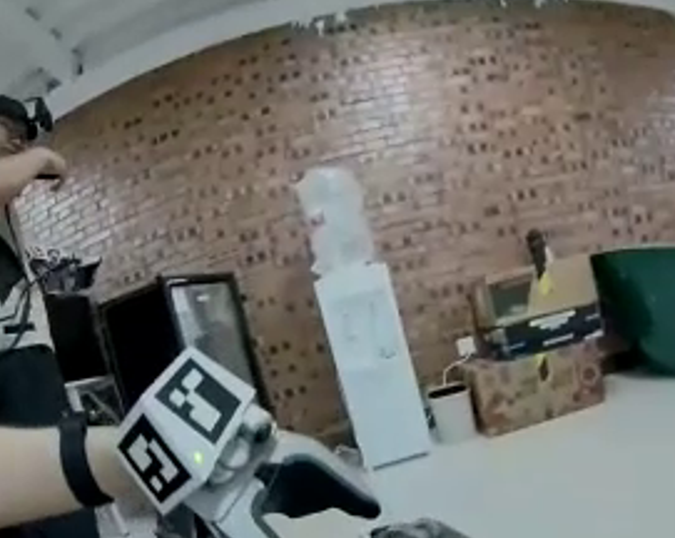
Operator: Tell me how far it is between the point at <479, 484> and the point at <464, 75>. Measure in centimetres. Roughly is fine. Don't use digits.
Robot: Two hundred fourteen centimetres.
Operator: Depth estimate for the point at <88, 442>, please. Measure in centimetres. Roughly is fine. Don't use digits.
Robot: Twenty-six centimetres.
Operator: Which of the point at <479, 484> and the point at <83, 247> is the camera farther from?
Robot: The point at <83, 247>.
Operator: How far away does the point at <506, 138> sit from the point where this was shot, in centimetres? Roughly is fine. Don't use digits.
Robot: Two hundred two centimetres.
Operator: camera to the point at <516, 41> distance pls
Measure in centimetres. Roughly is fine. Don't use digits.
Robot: Two hundred eleven centimetres.
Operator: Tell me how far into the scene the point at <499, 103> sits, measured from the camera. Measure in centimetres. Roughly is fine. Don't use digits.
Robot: Two hundred six centimetres.
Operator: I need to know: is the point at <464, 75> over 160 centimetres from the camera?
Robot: Yep.
